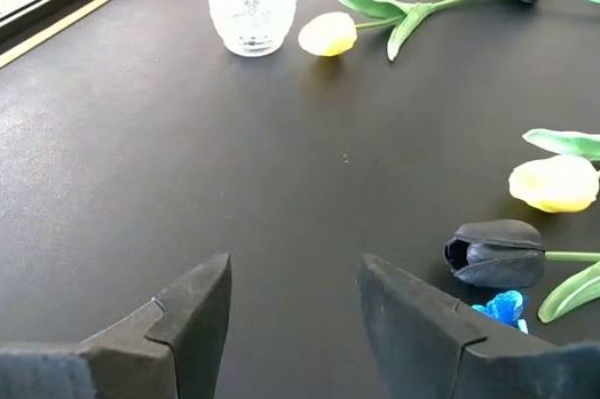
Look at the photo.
<question>Which side of the bloom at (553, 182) would you tap to send it toward the middle of the picture, left or right?
(1) left
(2) right</question>
<answer>(2) right</answer>
<question>Turning the camera which way, left or right, would fail to move the bloom toward the centre of the frame?
(1) right
(2) left</question>
<answer>(2) left</answer>
